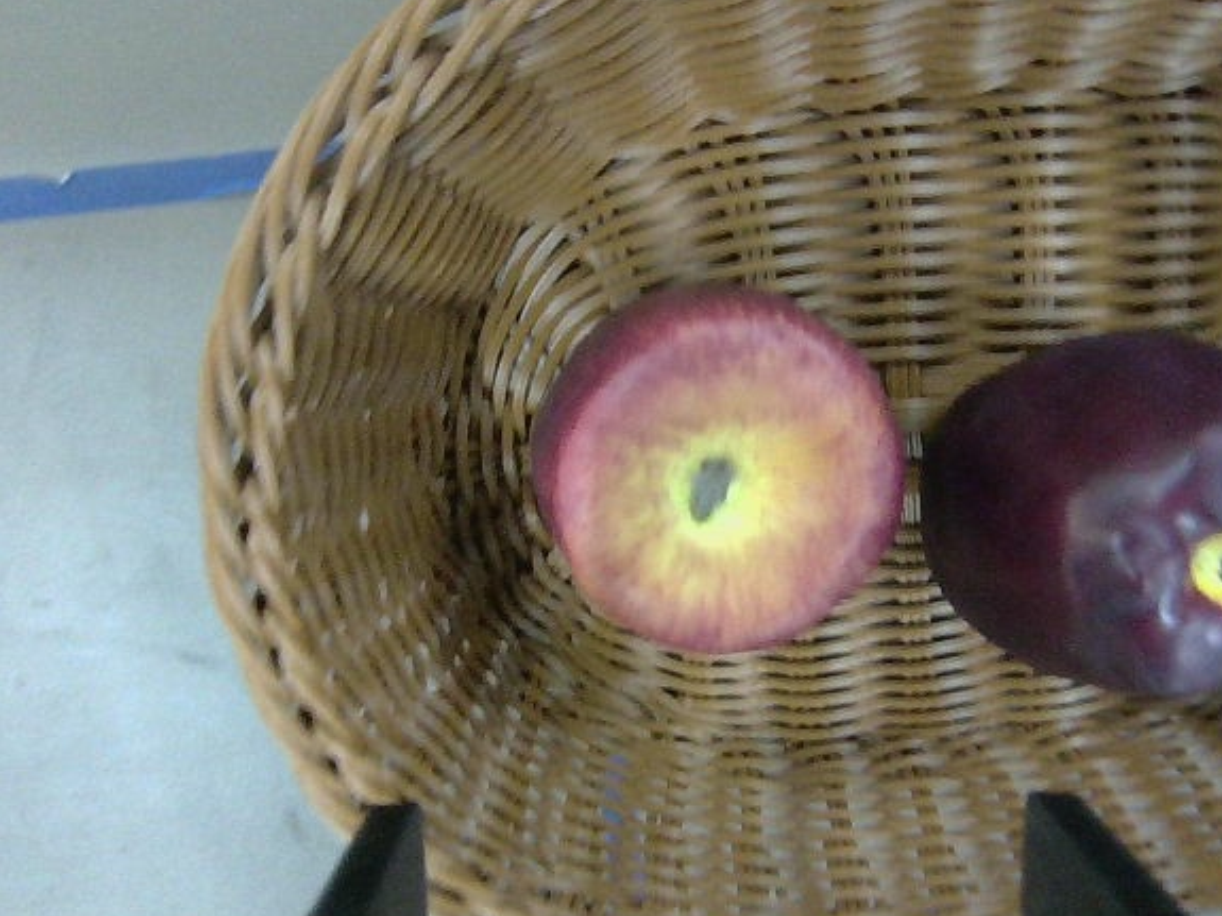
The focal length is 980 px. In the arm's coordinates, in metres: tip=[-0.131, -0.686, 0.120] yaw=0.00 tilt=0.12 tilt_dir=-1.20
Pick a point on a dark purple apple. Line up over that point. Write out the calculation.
Dark purple apple: pixel (1118, 492)
Going straight down, the gripper lands at: (672, 605)
Gap right in the picture ~ 0.078 m
Gap up in the picture ~ 0.047 m
Picture right, in the arm's axes = (cos(yaw), sin(yaw)) = (cos(0.00), sin(0.00)) = (1.000, 0.000)
Picture up, in the arm's axes = (-sin(yaw), cos(yaw)) = (0.000, 1.000)
Move = gap right * picture right + gap up * picture up = 0.078 * (1.000, 0.000) + 0.047 * (0.000, 1.000) = (0.078, 0.047) m
Target = tip + move = (-0.131, -0.686) + (0.078, 0.047) = (-0.053, -0.639) m
Distance to move = sqrt(0.078**2 + 0.047**2) = 0.091 m
Lined up to begin with (within 0.02 m)? 0.091 >= 0.02, so no
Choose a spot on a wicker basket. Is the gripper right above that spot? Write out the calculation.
Wicker basket: pixel (987, 158)
Going straight down, the gripper lands at: (672, 605)
Gap right in the picture ~ 0.076 m
Gap up in the picture ~ 0.113 m
Picture right, in the arm's axes = (cos(yaw), sin(yaw)) = (cos(0.00), sin(0.00)) = (1.000, 0.000)
Picture up, in the arm's axes = (-sin(yaw), cos(yaw)) = (0.000, 1.000)
Move = gap right * picture right + gap up * picture up = 0.076 * (1.000, 0.000) + 0.113 * (0.000, 1.000) = (0.076, 0.113) m
Target = tip + move = (-0.131, -0.686) + (0.076, 0.113) = (-0.055, -0.573) m
Distance to move = sqrt(0.076**2 + 0.113**2) = 0.136 m
Lined up (within 0.02 m)? 0.136 >= 0.02, so no
